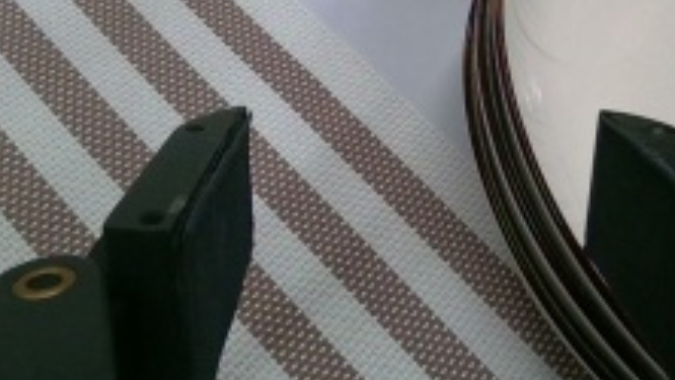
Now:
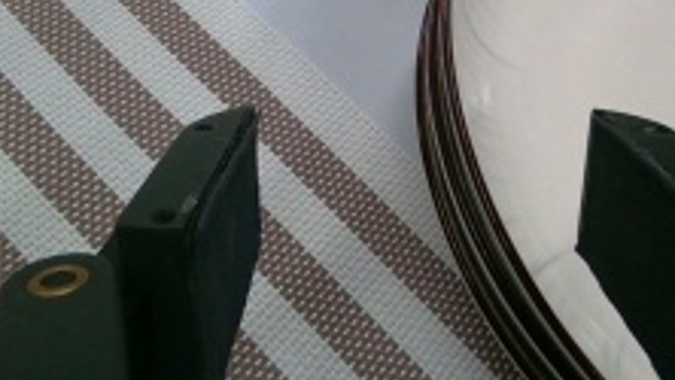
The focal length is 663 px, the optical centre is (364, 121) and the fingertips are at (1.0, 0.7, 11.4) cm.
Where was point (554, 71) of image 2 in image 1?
[602, 67]
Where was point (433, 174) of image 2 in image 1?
[482, 159]
